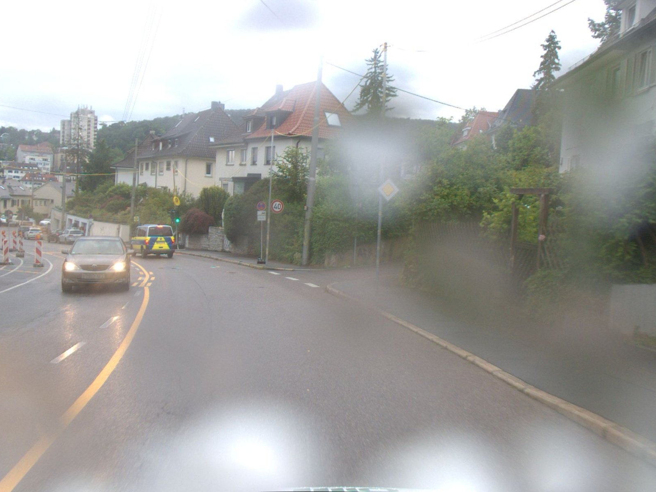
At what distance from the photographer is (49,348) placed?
29.4 feet

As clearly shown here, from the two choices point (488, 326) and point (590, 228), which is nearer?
point (590, 228)

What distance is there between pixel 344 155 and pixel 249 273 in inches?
725

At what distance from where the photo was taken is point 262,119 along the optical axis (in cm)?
5700

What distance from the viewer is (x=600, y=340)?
989 centimetres

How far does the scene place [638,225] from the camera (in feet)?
34.3

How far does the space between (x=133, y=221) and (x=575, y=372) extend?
59.7 meters

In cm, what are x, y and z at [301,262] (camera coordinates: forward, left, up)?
(3233, 130, -76)

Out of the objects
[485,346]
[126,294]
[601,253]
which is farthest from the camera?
[126,294]

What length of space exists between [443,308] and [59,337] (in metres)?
7.64

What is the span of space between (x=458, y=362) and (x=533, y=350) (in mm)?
1283

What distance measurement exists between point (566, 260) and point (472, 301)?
3591 mm

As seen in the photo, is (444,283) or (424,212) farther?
(424,212)

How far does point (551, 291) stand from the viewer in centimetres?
1213

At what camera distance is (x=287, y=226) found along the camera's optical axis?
36045 millimetres

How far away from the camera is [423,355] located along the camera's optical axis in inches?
355

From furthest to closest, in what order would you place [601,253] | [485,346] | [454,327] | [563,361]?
[454,327]
[601,253]
[485,346]
[563,361]

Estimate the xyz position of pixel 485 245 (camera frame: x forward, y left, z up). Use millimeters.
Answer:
(15914, -3763, 18)

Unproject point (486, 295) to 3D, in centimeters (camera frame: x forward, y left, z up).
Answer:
(1545, -366, -109)

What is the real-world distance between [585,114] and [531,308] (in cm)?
1714

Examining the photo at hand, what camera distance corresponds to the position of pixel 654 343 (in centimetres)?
973

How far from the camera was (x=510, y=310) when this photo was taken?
13705 millimetres

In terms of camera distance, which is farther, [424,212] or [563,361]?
[424,212]
